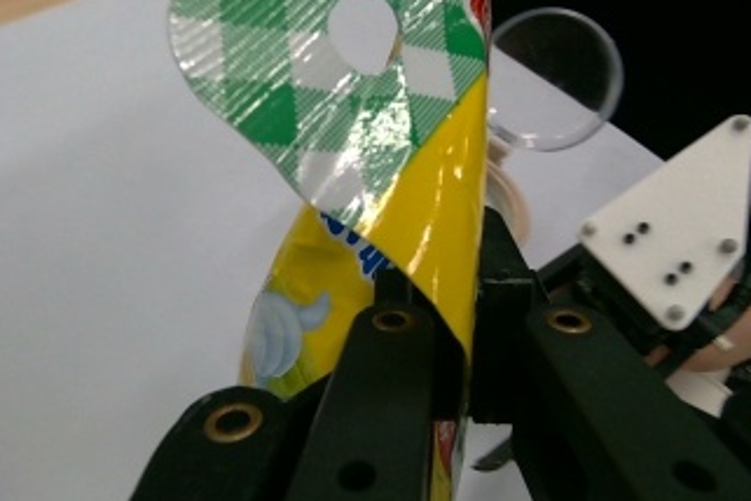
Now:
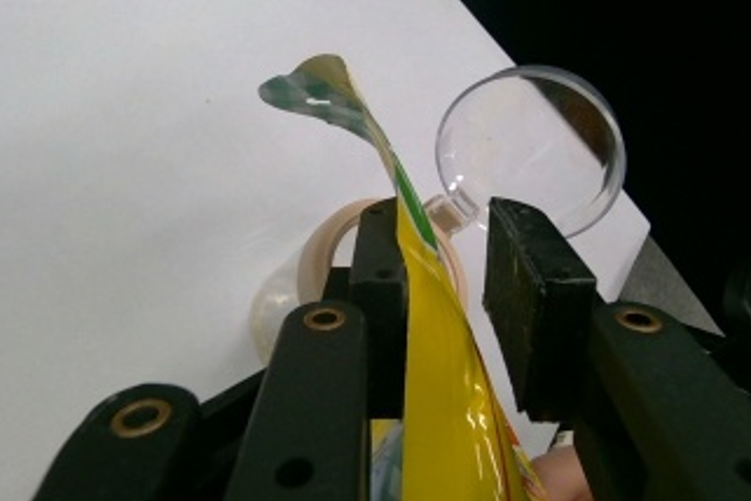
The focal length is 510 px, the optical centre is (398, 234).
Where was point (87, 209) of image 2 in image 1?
[212, 214]
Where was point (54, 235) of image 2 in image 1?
[194, 235]
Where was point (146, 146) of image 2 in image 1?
[241, 164]
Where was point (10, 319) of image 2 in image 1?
[179, 298]
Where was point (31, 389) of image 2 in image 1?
[206, 346]
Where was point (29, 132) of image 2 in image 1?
[158, 167]
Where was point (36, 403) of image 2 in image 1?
[212, 356]
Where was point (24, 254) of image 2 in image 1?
[176, 251]
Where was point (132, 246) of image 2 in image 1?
[251, 237]
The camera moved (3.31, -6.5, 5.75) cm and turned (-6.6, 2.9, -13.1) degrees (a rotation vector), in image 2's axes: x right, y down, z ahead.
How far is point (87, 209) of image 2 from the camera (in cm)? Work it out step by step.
Same point in image 1: (212, 214)
Lens distortion: small
With the camera's turn undone = (212, 214) rotated by (6.6, -2.9, 13.1) degrees = (196, 108)
Shift in x = 196 - 87 = 109 px
Pixels from centre = 196 - 398 = -202 px
Depth = (focal length · move right - pixels from centre · move ahead) / shift = (510 · 3.31 - (-202) · 5.75) / 109 = (1688.1 - (-1161.5)) / 109 = 2849.6 / 109 = 26.1 cm
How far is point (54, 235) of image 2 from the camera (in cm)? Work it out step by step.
Same point in image 1: (194, 235)
Lens distortion: small
With the camera's turn undone = (194, 235) rotated by (6.6, -2.9, 13.1) degrees = (173, 125)
Shift in x = 173 - 54 = 119 px
Pixels from centre = 173 - 398 = -225 px
Depth = (focal length · move right - pixels from centre · move ahead) / shift = (510 · 3.31 - (-225) · 5.75) / 119 = (1688.1 - (-1293.75)) / 119 = 2981.85 / 119 = 25.1 cm
